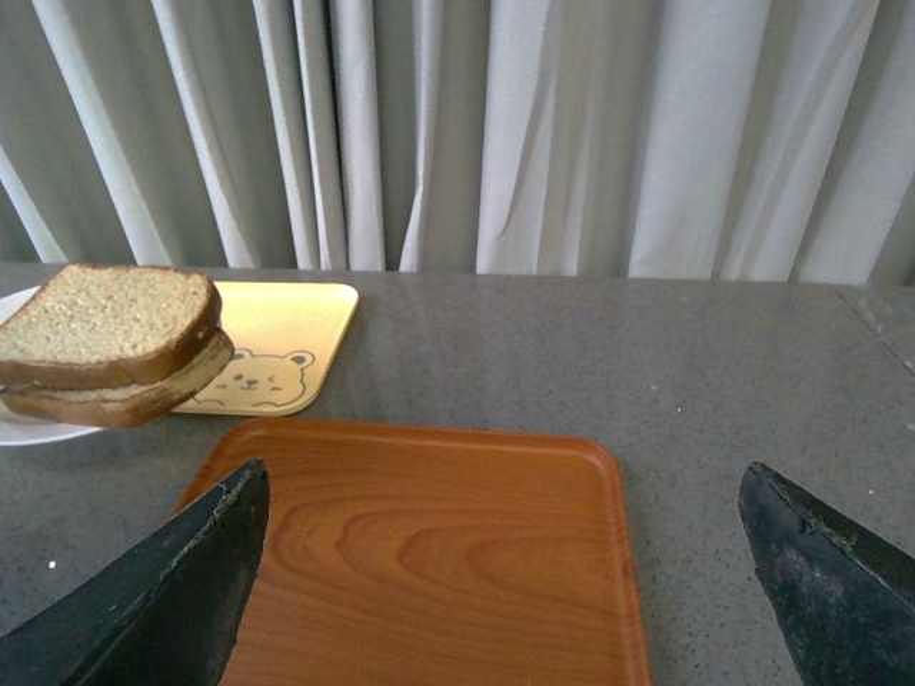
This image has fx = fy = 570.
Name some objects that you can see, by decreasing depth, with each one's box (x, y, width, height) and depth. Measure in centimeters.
- gray curtain: [0, 0, 915, 283]; 56.0 cm
- white plate: [0, 287, 103, 159]; 40.5 cm
- bread sandwich: [0, 263, 233, 164]; 36.9 cm
- brown wooden tray: [176, 417, 475, 269]; 36.4 cm

